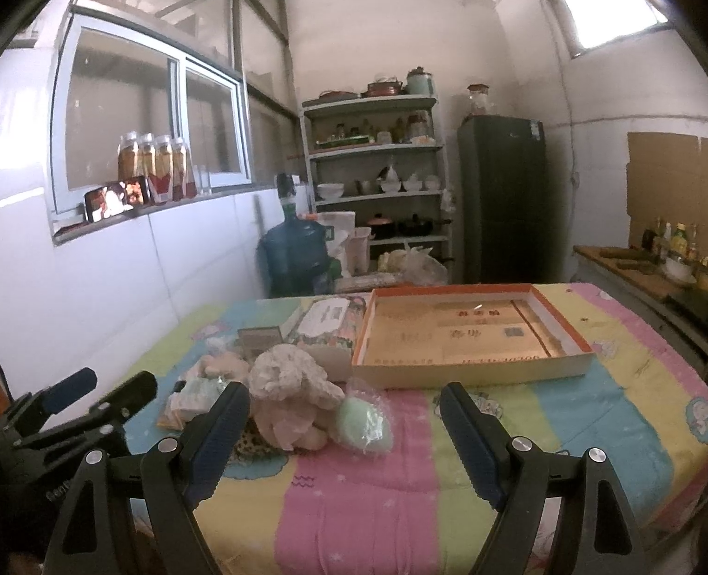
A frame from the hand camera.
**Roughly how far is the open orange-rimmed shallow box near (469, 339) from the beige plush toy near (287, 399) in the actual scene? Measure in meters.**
0.260 m

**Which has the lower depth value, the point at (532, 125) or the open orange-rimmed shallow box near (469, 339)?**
the open orange-rimmed shallow box near (469, 339)

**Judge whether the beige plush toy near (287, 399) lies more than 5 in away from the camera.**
yes

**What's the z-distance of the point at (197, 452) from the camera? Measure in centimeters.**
6.4 cm

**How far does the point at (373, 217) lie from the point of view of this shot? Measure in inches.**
87.7 in

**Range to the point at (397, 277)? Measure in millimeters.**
1152 mm

